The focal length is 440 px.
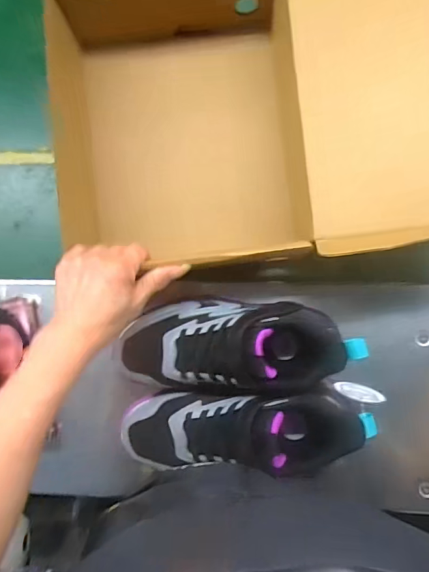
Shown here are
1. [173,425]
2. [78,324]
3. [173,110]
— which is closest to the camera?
[78,324]

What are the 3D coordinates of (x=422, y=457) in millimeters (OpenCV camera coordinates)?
(268, 222, 568)

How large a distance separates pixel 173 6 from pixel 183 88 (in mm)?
86

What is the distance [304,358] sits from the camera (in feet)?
1.412

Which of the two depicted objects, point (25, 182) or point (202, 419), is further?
point (25, 182)

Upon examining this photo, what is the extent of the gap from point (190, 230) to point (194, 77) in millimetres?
183

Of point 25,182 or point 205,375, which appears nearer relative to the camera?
point 205,375

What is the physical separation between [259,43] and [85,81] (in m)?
0.206

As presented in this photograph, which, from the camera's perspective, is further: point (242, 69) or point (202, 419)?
point (242, 69)

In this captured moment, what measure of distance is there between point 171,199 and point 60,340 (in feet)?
0.748

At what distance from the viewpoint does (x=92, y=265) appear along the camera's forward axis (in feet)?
1.247

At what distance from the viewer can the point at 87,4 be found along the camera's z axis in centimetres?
47.2

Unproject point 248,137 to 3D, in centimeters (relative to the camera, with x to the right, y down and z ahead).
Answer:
(4.1, -18.0, 53.2)

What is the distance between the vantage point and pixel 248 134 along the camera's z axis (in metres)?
0.532

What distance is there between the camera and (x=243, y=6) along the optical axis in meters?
0.508

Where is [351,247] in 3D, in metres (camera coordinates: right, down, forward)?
(0.113, -0.032, 0.365)

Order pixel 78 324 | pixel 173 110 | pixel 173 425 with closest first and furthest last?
pixel 78 324 < pixel 173 425 < pixel 173 110

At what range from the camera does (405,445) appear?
1.893 ft

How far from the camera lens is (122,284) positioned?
374mm

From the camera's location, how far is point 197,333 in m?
0.411

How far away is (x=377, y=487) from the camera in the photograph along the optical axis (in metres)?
0.570

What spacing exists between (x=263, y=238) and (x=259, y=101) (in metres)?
0.163

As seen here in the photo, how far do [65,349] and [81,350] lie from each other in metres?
0.012
